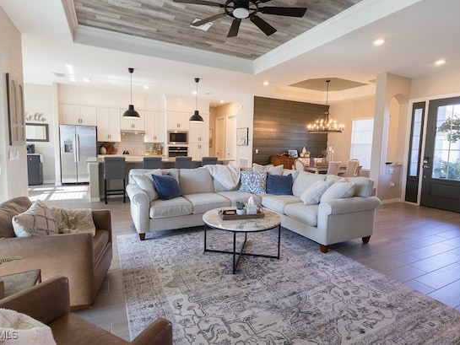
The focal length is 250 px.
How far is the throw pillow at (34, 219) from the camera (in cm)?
189.8
